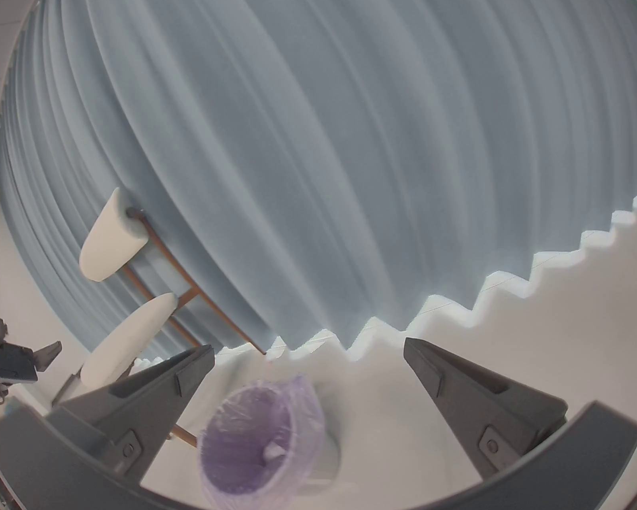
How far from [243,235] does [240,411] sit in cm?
42.7

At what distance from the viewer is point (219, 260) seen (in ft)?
1.713

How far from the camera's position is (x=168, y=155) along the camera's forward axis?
0.408 m

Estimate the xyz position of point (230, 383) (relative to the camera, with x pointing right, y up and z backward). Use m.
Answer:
(-0.355, -0.524, -0.718)

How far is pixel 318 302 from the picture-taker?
504 mm

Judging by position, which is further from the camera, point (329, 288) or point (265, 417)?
point (329, 288)

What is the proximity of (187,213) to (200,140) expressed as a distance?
189 mm

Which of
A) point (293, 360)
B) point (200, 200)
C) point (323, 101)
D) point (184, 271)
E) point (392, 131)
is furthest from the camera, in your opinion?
point (293, 360)

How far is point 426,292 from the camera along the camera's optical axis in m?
0.567

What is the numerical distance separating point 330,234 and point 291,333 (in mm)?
376

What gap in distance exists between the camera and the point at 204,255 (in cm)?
60.5

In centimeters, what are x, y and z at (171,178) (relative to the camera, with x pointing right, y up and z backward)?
(-36.9, 19.0, -42.4)

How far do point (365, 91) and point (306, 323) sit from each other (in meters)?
0.671

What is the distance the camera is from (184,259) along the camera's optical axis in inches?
22.14

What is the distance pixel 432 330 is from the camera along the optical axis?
0.536 metres

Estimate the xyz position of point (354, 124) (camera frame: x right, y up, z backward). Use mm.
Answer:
(69, 245, -344)

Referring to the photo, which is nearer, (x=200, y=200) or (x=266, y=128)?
(x=266, y=128)

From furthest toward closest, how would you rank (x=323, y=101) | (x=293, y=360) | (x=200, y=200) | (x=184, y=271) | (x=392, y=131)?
(x=293, y=360)
(x=184, y=271)
(x=200, y=200)
(x=392, y=131)
(x=323, y=101)

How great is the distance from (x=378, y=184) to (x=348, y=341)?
1.459ft

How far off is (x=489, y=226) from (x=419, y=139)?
30.0cm

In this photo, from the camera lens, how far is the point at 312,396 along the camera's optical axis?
0.320m

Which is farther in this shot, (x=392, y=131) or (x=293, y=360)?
(x=293, y=360)

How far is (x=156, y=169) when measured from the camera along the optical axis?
1.323 feet
